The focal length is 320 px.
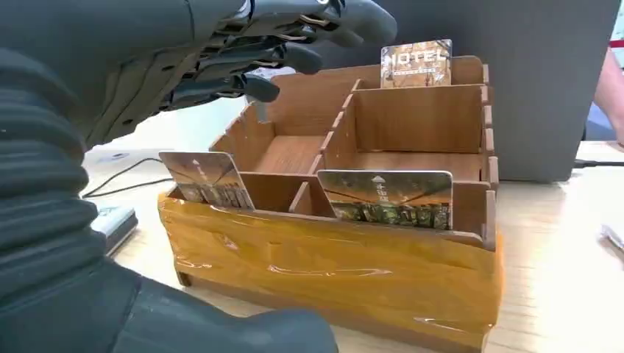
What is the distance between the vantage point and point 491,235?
0.12 metres

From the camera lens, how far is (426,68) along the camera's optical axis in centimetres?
21.7

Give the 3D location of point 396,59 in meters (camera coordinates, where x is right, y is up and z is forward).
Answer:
(0.055, 0.088, 0.226)

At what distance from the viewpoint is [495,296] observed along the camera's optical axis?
0.12 metres

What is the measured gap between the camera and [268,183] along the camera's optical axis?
0.592ft

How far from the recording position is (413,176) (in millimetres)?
108

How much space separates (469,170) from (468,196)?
70 mm

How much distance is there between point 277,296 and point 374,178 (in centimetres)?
10.2

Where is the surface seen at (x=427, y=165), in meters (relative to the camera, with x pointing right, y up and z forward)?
(0.073, 0.012, 0.214)

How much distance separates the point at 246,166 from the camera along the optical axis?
0.26 metres

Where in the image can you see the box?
[330, 257]

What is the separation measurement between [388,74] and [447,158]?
73 mm

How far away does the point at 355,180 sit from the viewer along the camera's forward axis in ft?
0.39

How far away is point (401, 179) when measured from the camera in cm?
11.1
